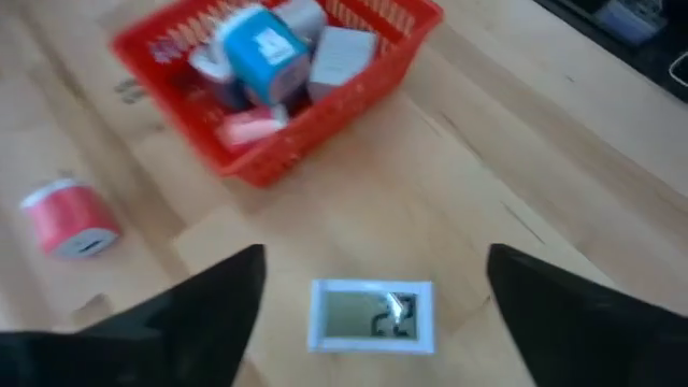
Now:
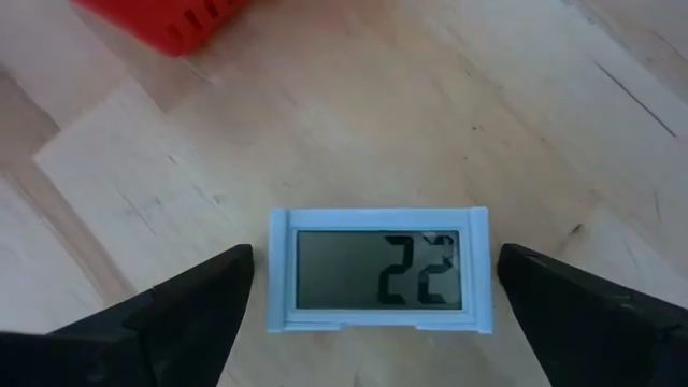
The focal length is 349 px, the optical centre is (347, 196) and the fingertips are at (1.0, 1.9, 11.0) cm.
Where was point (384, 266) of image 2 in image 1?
[375, 314]
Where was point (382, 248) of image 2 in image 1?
[374, 303]
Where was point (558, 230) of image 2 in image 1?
[479, 298]
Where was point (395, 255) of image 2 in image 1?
[381, 308]
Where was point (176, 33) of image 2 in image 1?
[263, 176]
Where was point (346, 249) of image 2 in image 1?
[354, 303]
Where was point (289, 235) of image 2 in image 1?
[322, 294]
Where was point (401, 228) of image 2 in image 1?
[385, 292]
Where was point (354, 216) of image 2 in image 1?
[359, 285]
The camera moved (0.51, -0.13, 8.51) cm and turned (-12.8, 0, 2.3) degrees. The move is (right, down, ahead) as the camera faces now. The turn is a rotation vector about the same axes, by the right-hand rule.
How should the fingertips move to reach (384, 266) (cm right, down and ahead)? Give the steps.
Match in image 1: (375, 314)
Lens distortion: small
Corrected for the turn = (375, 314) rotated by (12.8, 0, -2.3) degrees = (377, 231)
Shift in y = 231 - 266 = -35 px
Pixels from centre = 231 - 196 = 35 px
Depth = (focal length × move down - pixels from centre × move ahead) / shift = (349 × (-0.13) - 35 × 8.51) / (-35) = (-45.37 - 297.85) / (-35) = -343.22 / (-35) = 9.8 cm
Right of the camera = (x - centre x) × depth / focal length = (384 - 347) × 9.8 / 349 = 1.0 cm
Down from the camera = (y - centre y) × depth / focal length = (266 - 196) × 9.8 / 349 = 2.0 cm
From the fingertips = (right, down, depth) - fingertips = (1.0, 2.0, 9.8) - (1.0, 1.9, 11.0) = (0.0, 0.1, -1.2) cm
Is that point where the fingertips would close? yes
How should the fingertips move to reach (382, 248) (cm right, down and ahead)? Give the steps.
Match in image 1: (374, 303)
Lens distortion: small
Corrected for the turn = (374, 303) rotated by (12.8, 0, -2.3) degrees = (375, 221)
Shift in y = 221 - 248 = -27 px
Pixels from centre = 221 - 196 = 25 px
Depth = (focal length × move down - pixels from centre × move ahead) / shift = (349 × (-0.13) - 25 × 8.51) / (-27) = (-45.37 - 212.75) / (-27) = -258.12 / (-27) = 9.6 cm
Right of the camera = (x - centre x) × depth / focal length = (382 - 347) × 9.6 / 349 = 1.0 cm
Down from the camera = (y - centre y) × depth / focal length = (248 - 196) × 9.6 / 349 = 1.4 cm
From the fingertips = (right, down, depth) - fingertips = (1.0, 1.4, 9.6) - (1.0, 1.9, 11.0) = (0.0, -0.5, -1.4) cm
Is that point where the fingertips would close? yes
